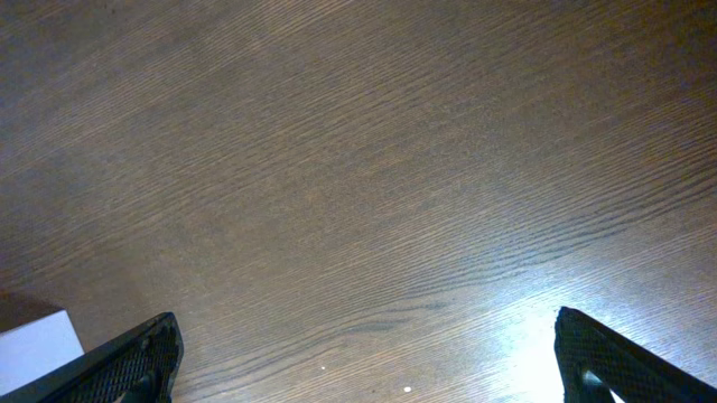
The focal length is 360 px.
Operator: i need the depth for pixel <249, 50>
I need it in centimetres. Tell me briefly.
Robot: Estimated at 31.8 cm.
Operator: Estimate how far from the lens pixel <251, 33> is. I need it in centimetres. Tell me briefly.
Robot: 31.7 cm.
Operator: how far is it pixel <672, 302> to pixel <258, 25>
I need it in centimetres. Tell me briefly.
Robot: Around 43.1 cm, point to point.
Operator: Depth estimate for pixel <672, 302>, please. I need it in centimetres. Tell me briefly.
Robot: I'd say 30.9 cm.
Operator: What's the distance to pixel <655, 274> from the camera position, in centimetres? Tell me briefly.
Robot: It's 30.8 cm away.
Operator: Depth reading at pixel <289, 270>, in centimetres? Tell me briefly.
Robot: Maybe 32.8 cm.
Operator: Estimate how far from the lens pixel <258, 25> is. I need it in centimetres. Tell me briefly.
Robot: 31.6 cm, roughly.
